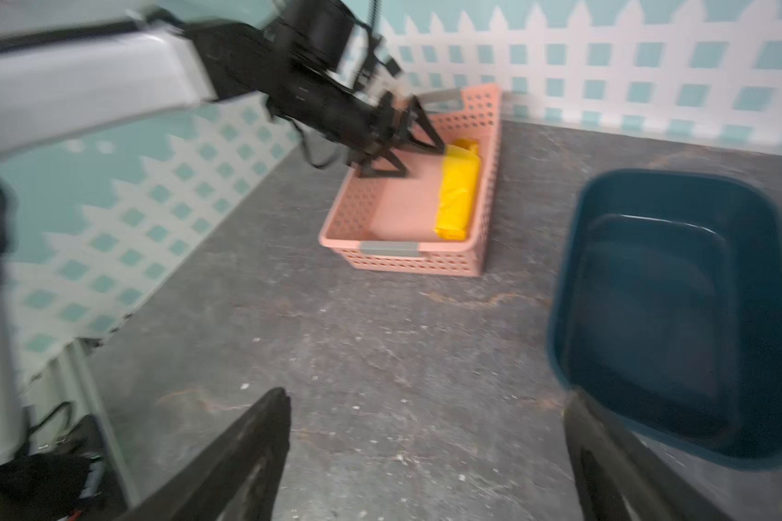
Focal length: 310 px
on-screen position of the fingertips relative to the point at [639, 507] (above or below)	Above
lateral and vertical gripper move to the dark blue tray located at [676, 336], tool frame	Right by 245 millimeters, down by 128 millimeters
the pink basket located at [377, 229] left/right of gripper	Left
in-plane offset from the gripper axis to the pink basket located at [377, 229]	Left by 73 millimeters, down by 128 millimeters
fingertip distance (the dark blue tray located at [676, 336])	319 millimeters
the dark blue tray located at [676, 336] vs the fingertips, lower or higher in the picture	Higher
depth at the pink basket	494 millimeters
